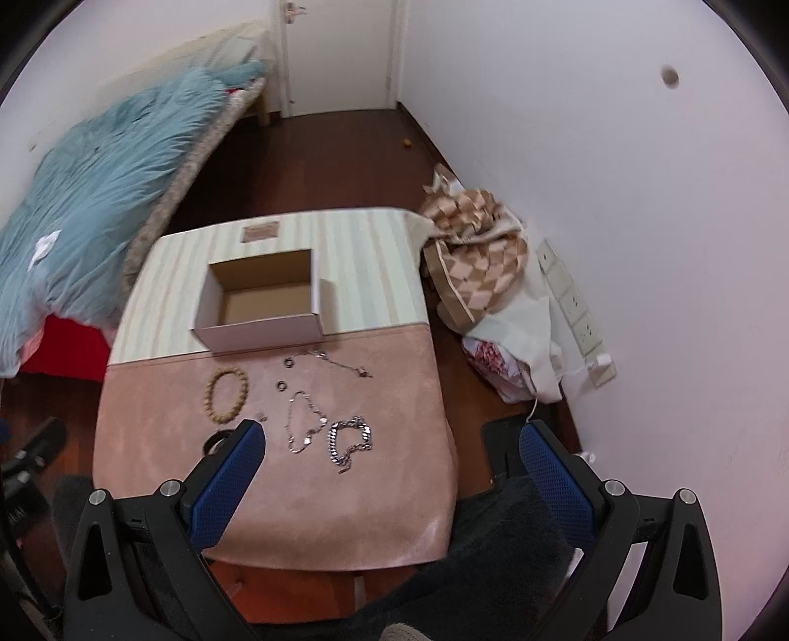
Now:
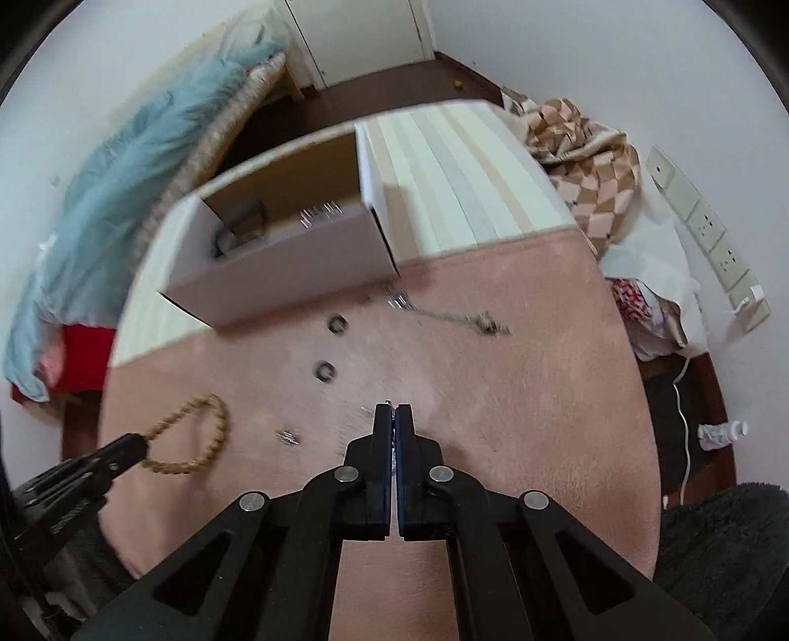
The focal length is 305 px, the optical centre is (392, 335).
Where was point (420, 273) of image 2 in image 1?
[334, 340]
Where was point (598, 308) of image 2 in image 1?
[423, 369]
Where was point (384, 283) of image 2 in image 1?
[315, 344]
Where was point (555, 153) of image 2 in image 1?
[460, 236]
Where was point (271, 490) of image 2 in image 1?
hidden
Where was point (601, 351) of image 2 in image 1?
[419, 391]
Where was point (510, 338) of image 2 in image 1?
[373, 380]
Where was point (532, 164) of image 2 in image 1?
[412, 276]
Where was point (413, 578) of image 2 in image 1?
[321, 489]
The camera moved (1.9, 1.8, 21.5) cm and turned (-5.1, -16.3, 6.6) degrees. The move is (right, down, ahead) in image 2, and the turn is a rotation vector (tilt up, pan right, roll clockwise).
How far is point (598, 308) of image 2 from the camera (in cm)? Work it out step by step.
In image 1: (423, 369)
Lens distortion: too large to triangulate
Depth by eye ≈ 17.3 cm
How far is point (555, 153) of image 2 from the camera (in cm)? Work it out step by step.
In image 1: (460, 236)
Lens distortion: too large to triangulate
Depth by eye ≈ 55.1 cm
